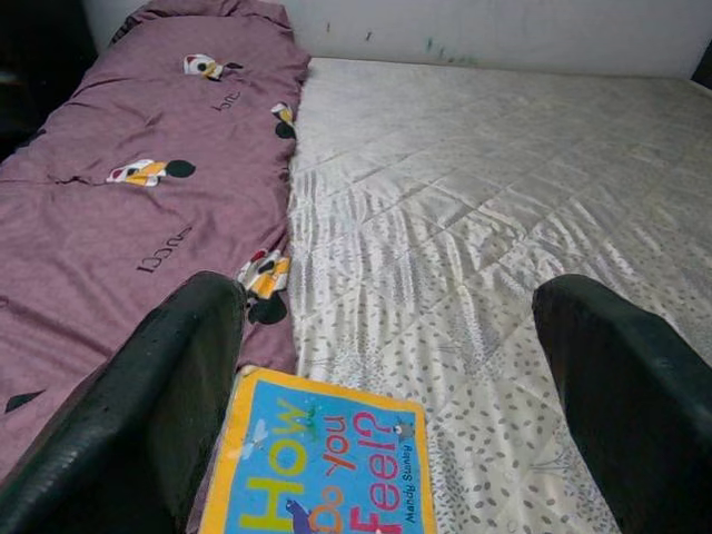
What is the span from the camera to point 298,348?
1.651ft

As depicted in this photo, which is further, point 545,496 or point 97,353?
point 97,353

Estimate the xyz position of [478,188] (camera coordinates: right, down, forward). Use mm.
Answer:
(215, -130, 795)

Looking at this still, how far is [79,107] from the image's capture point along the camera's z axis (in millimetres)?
881

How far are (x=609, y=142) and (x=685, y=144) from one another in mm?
190

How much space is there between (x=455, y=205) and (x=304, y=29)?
829 mm

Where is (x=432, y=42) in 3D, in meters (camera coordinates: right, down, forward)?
(0.221, -0.639, 1.315)

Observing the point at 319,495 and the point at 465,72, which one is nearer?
the point at 319,495

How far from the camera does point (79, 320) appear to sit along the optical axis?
477 mm

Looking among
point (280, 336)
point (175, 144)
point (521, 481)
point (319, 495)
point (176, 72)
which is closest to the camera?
point (319, 495)

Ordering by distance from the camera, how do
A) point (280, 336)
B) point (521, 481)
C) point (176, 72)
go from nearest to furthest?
point (521, 481)
point (280, 336)
point (176, 72)

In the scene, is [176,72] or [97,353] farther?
[176,72]

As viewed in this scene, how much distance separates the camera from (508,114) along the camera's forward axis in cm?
108.3

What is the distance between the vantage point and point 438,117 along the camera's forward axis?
1029 mm

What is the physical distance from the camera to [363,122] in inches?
38.19

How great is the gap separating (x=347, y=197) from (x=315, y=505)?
49.1 cm

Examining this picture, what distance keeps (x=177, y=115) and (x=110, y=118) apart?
0.394 feet

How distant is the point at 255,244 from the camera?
1.947 feet

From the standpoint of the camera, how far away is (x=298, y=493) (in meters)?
0.351

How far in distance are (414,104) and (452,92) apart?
148mm

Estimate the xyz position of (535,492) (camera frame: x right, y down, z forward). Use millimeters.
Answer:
(158, 202, 399)

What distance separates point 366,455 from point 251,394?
0.113 m

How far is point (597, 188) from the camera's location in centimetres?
83.4
